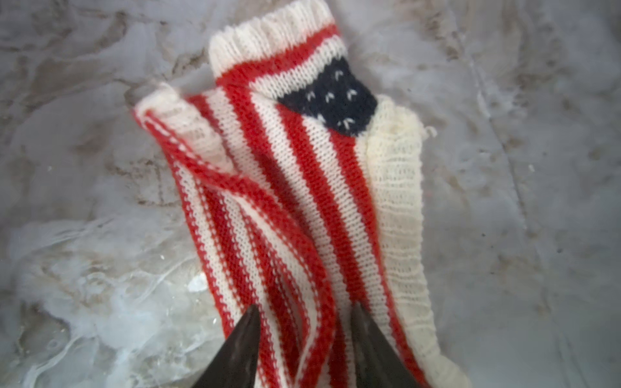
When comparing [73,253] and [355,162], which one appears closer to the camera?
[355,162]

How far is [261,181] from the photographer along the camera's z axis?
94 mm

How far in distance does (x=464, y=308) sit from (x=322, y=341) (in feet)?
0.210

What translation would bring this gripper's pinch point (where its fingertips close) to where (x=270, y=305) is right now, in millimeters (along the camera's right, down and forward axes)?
(-14, -4, 1)

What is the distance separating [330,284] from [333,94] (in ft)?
0.243

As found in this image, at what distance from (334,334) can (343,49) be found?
111 millimetres

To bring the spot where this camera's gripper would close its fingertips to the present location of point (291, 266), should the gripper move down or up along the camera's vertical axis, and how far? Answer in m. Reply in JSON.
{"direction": "up", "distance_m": 0.022}

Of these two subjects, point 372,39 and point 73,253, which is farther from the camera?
point 73,253

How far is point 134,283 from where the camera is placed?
114mm

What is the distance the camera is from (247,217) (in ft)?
0.312

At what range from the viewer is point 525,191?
3.54 inches

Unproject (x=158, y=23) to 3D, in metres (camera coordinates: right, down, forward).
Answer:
(-0.070, -0.075, 0.104)

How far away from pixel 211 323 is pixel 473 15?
0.574ft

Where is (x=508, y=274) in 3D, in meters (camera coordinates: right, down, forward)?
(0.086, 0.033, 0.093)

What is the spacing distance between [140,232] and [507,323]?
0.175 metres

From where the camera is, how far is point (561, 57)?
0.086 metres

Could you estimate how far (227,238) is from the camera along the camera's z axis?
3.83 inches

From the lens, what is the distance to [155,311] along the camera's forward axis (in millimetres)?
114

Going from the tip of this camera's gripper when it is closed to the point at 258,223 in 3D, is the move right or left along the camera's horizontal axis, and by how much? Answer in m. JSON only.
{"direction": "left", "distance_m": 0.019}

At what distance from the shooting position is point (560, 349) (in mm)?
92

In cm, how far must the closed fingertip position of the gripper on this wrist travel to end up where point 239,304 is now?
2.9

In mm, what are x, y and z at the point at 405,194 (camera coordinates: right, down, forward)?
(40, 1, 87)

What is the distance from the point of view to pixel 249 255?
96mm

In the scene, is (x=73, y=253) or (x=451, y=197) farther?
(x=73, y=253)

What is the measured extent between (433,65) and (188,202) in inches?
4.74
